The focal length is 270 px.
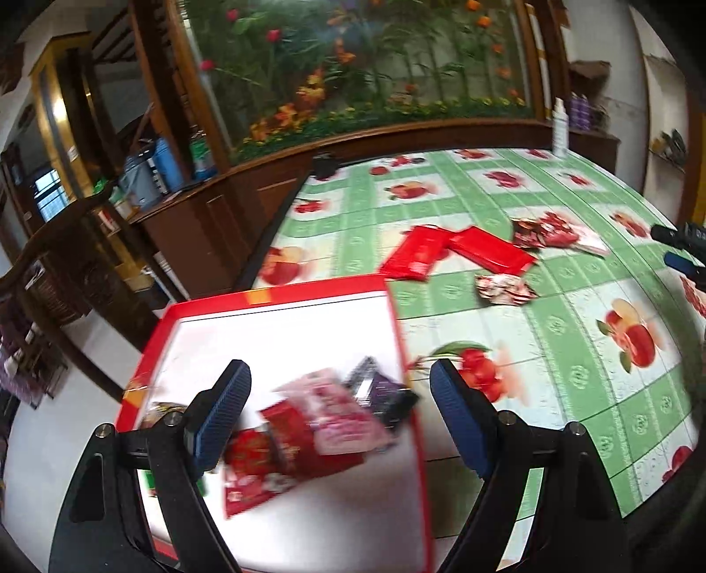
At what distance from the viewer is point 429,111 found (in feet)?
3.608

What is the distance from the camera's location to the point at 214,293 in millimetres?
1615

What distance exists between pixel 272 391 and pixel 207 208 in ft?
4.505

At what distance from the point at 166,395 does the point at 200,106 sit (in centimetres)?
142.6

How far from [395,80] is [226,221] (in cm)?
117.7

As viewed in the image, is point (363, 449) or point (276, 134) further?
point (276, 134)

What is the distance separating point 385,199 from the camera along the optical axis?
462 millimetres

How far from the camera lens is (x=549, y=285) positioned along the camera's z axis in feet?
0.750

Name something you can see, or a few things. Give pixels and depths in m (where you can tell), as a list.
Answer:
- white spray bottle (558, 128)
- small crumpled packet (503, 288): 0.221 m
- red-rimmed white box (282, 335): 0.257 m
- dark red packet (551, 233): 0.260 m

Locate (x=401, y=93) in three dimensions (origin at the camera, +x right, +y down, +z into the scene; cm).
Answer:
(30.9, -97.6, 107.2)

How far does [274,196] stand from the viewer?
1374 millimetres

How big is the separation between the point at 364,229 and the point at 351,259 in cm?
7.5

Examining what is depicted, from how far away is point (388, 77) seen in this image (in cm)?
102.2

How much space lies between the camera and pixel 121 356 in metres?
1.512

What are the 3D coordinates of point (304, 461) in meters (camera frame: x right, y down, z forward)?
(-0.021, 0.104, 0.139)

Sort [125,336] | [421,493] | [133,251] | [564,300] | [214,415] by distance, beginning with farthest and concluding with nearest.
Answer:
[133,251]
[125,336]
[564,300]
[421,493]
[214,415]

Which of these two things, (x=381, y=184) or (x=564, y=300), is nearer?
(x=564, y=300)

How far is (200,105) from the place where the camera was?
1.022 meters
